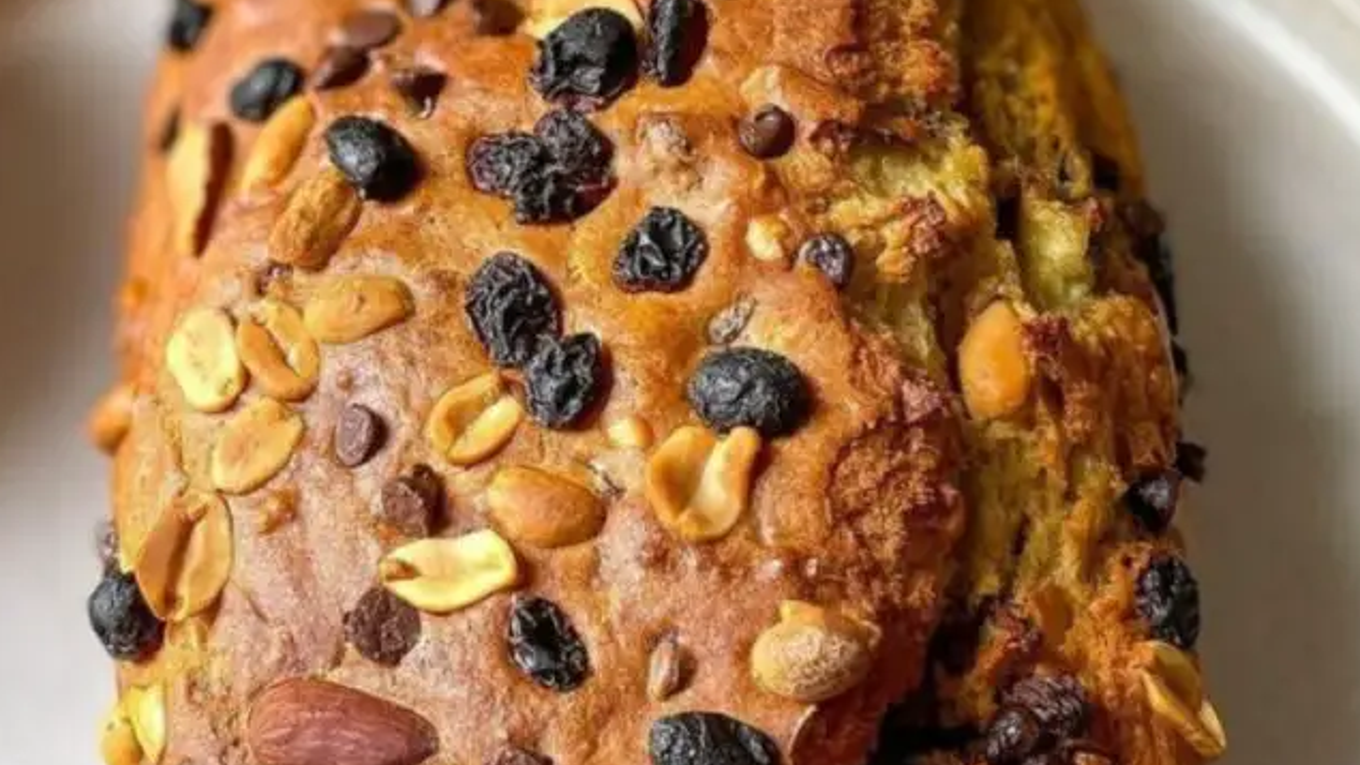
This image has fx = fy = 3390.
Operator: Check whether the distance from the camera to pixel <373, 478> exceeds 56 centimetres. Reply YES or NO.
Robot: NO
Operator: How far from pixel <290, 423> is the banana bread loaf located at <650, 496>? Give it in cm. Write numbers in words.
Robot: Five centimetres
Operator: quick q: the banana bread loaf under 60 centimetres from the cam? Reply YES or NO.
Robot: YES
Operator: Distance of the almond located at <335, 736> from the lens? Give it in cm. Write numbers in words.
Robot: Thirty-eight centimetres
Operator: please estimate depth for pixel <540, 676>
Give it in cm. Write numbers in words.
Robot: Thirty-eight centimetres
Operator: How much distance separates the camera from pixel <1099, 693>? Give it in cm. Write numbers in words.
Robot: Thirty-eight centimetres
